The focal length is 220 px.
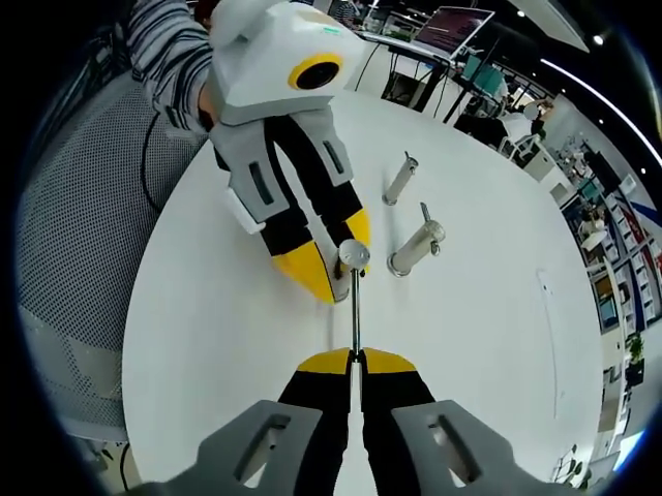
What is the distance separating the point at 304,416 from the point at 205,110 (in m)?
0.169

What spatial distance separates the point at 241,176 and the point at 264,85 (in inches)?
1.96

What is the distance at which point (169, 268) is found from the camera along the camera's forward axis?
5.82 inches

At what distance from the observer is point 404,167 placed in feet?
0.680

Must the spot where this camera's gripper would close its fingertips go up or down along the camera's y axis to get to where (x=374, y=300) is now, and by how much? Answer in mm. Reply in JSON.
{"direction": "up", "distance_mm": 21}

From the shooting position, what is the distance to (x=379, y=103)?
0.420 m

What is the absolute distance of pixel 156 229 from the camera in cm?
15.9

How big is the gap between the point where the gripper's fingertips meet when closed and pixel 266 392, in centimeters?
7.2

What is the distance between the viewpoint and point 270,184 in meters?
0.112

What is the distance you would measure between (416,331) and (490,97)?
1.827 meters

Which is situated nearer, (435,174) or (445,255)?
(445,255)

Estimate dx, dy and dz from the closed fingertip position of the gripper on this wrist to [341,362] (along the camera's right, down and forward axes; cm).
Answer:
(-0.5, -1.1, -3.2)

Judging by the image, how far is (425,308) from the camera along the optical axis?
0.195 m

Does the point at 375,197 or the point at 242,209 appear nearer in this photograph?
the point at 242,209

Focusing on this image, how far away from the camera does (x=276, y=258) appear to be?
124 mm

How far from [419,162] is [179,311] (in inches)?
14.58

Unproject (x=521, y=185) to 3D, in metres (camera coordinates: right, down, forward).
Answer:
(0.537, -0.204, 0.477)

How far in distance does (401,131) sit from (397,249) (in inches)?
10.91

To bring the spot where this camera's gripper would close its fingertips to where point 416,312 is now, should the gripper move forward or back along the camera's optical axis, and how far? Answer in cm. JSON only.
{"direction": "forward", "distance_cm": 6.5}

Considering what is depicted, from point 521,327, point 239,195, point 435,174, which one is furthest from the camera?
point 435,174

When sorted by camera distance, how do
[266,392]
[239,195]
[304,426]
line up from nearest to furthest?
[304,426] → [239,195] → [266,392]

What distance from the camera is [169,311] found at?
13.2 centimetres

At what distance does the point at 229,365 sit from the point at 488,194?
0.472 metres

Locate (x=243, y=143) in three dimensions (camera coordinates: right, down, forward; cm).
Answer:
(-5.5, -6.0, 10.0)

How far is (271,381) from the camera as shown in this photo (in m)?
0.133

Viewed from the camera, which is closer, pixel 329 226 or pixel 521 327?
pixel 329 226

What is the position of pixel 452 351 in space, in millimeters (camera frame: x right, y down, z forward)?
(105, 96, 179)
